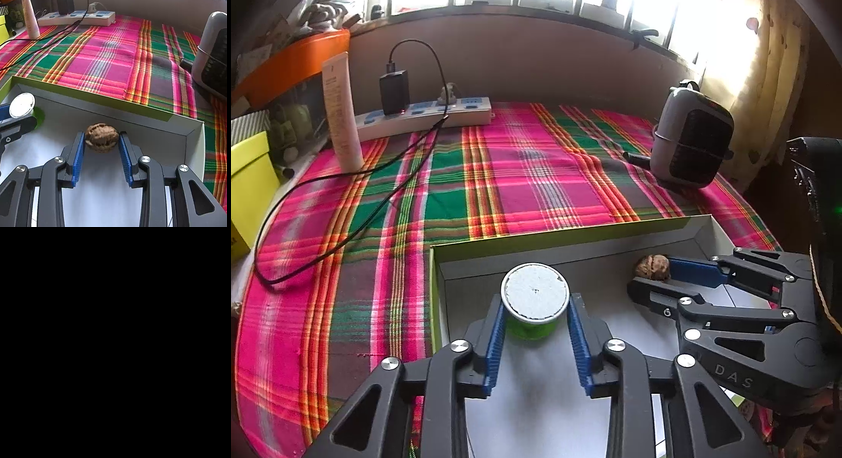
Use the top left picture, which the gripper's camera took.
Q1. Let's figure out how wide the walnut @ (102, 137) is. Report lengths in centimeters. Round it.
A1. The width across the walnut @ (102, 137) works out to 3 centimeters.

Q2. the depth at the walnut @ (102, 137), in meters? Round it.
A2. The z-distance from the camera to the walnut @ (102, 137) is 0.11 meters.

